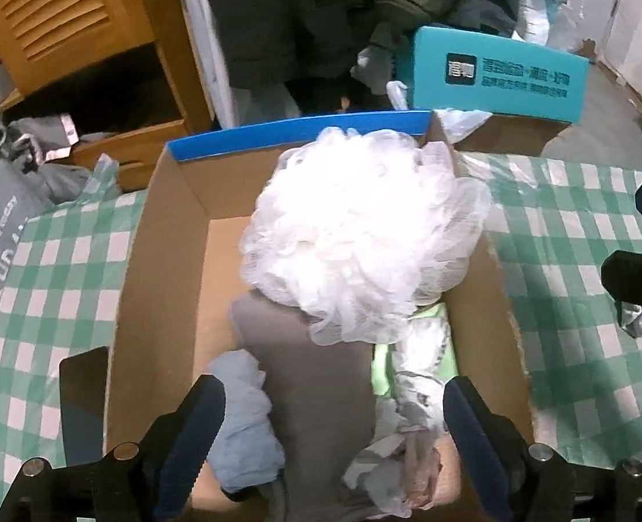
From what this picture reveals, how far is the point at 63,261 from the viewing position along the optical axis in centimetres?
35.4

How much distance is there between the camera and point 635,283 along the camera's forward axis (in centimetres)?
8.2

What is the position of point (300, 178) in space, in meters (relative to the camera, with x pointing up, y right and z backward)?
(0.050, -0.012, -0.211)

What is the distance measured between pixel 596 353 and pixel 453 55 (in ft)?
1.447

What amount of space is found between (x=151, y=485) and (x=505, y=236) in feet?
1.120

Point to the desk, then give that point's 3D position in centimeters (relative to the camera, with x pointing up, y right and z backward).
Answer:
(594,254), at (1.3, 30.5, -31.0)

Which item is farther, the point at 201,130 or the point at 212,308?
the point at 201,130

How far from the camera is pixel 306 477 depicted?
0.594 feet

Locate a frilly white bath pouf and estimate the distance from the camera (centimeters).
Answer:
[363, 237], 18.6 centimeters

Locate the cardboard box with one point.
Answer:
(161,266)

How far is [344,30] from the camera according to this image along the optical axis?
472 millimetres

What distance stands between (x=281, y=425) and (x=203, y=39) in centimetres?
61.6

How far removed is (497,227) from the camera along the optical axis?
317 mm

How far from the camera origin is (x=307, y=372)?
22.5cm

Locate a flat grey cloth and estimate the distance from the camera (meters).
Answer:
(317, 393), 0.214 meters

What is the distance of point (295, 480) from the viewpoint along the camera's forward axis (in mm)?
182

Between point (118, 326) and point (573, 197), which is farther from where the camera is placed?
point (573, 197)

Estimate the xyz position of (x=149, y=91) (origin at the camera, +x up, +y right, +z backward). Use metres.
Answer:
(0.446, -0.445, -0.768)

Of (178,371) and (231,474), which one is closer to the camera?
(231,474)

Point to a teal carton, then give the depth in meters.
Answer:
(496, 75), 0.454 meters

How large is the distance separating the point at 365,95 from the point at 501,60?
1.269 ft

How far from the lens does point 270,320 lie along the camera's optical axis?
0.263 meters
